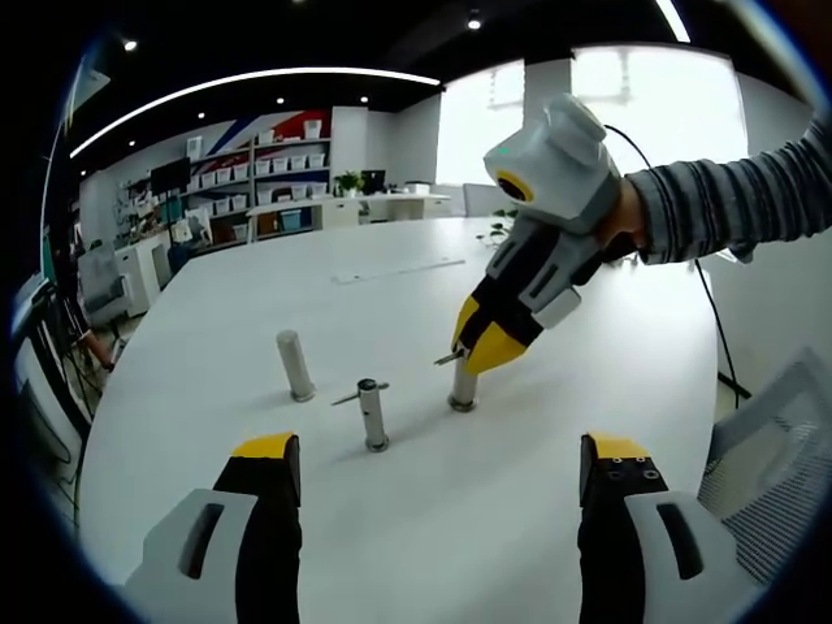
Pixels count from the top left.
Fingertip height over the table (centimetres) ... 7.2
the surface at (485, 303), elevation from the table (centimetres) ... 9.1
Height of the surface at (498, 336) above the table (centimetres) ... 8.2
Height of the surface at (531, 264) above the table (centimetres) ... 12.4
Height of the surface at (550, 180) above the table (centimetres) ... 18.7
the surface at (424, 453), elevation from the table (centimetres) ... 0.0
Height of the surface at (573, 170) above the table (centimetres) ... 19.5
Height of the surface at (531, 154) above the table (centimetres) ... 20.0
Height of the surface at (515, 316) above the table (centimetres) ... 9.6
